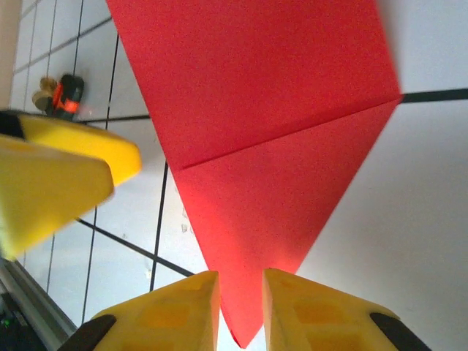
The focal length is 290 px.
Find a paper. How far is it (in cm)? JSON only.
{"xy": [255, 109], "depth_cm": 12.3}
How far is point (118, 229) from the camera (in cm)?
23.6
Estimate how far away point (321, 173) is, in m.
0.123
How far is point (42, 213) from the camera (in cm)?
9.3
